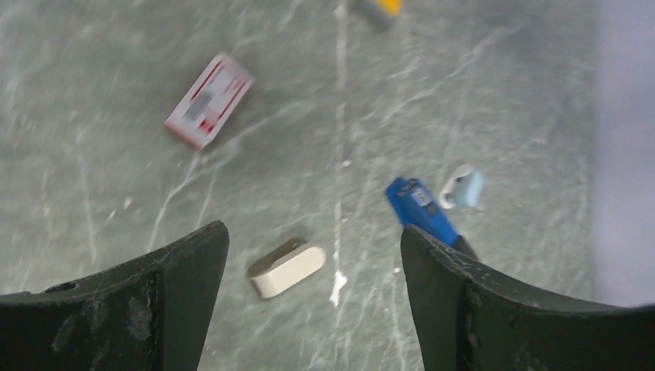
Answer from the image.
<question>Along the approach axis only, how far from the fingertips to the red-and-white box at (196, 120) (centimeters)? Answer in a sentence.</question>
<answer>Depth-wise, along the approach, the red-and-white box lies in front of the fingers by 12.8 cm.</answer>
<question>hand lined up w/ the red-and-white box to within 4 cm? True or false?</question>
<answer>False</answer>
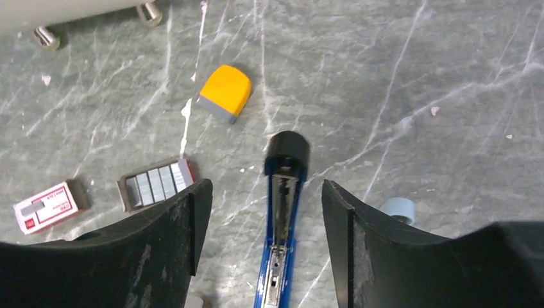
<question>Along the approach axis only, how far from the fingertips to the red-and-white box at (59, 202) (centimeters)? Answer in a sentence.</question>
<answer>Depth-wise, along the approach, the red-and-white box at (59, 202) lies in front of the fingers by 6.8 cm.</answer>
